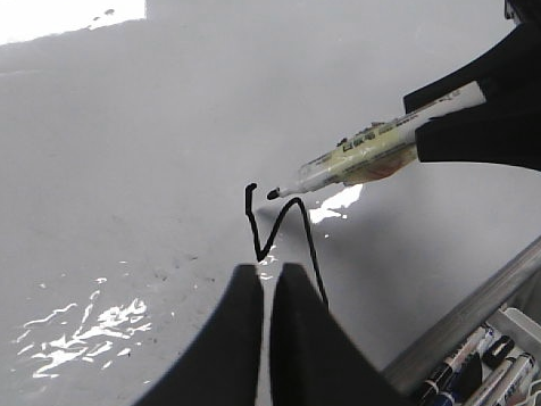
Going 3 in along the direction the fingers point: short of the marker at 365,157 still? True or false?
True

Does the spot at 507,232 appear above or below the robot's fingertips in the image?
Above

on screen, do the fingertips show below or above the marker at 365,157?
Below

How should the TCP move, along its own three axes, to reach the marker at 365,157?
0.050 m right / 0.033 m down / 0.164 m forward

